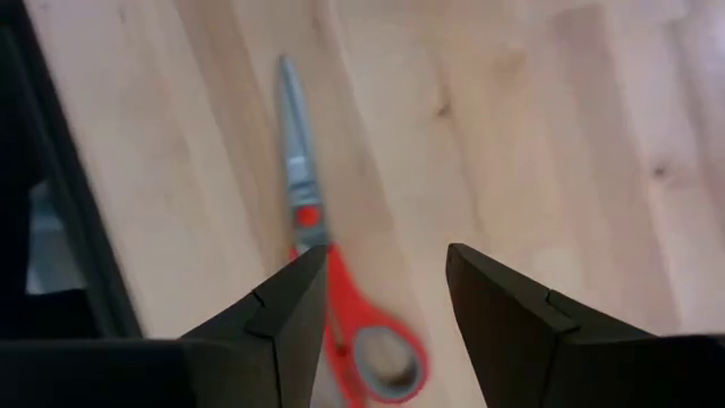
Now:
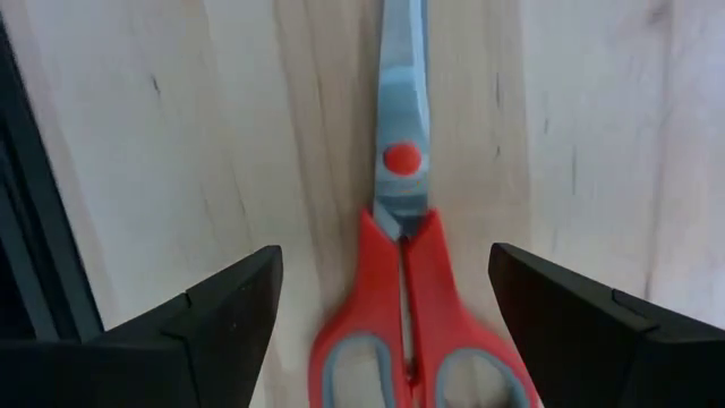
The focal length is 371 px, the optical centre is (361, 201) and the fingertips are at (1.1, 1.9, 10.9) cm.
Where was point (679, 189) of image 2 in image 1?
[488, 210]
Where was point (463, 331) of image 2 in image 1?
[366, 315]
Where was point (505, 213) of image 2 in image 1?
[380, 237]
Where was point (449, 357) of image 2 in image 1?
[360, 333]
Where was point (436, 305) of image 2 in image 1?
[342, 297]
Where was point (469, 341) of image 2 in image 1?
[372, 322]
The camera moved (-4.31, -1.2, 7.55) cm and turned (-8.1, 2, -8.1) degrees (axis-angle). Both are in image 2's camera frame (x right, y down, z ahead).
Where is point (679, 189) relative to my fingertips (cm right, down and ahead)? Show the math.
In image 1: (488, 210)
Lens distortion: small
Corrected for the turn = (488, 210) rotated by (8.1, -2, 8.1) degrees = (475, 175)
Parallax in x = 475 - 679 = -204 px
Pixels from centre = 475 - 361 = 114 px
Depth = (focal length * move right - pixels from centre * move ahead) / parallax = (371 * (-4.31) - 114 * 7.55) / (-204) = (-1599.01 - 860.7) / (-204) = -2459.71 / (-204) = 12.1 cm
Right of the camera = (x - centre x) * depth / focal length = (679 - 361) * 12.1 / 371 = 10.4 cm
Down from the camera = (y - centre y) * depth / focal length = (189 - 201) * 12.1 / 371 = -0.4 cm
From the fingertips = (right, down, depth) - fingertips = (10.4, -0.4, 12.1) - (1.1, 1.9, 10.9) = (9.3, -2.3, 1.2) cm
Between the fingers? no
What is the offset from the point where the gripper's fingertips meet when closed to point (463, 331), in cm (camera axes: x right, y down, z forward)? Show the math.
In image 1: (366, 315)
Lens distortion: small
Corrected for the turn = (366, 315) rotated by (8.1, -2, 8.1) degrees = (341, 259)
Parallax in x = 341 - 463 = -122 px
Pixels from centre = 341 - 361 = -20 px
Depth = (focal length * move right - pixels from centre * move ahead) / parallax = (371 * (-4.31) - (-20) * 7.55) / (-122) = (-1599.01 - (-151)) / (-122) = -1448.01 / (-122) = 11.9 cm
Right of the camera = (x - centre x) * depth / focal length = (463 - 361) * 11.9 / 371 = 3.3 cm
Down from the camera = (y - centre y) * depth / focal length = (331 - 201) * 11.9 / 371 = 4.2 cm
From the fingertips = (right, down, depth) - fingertips = (3.3, 4.2, 11.9) - (1.1, 1.9, 10.9) = (2.2, 2.3, 1.0) cm
Between the fingers? no
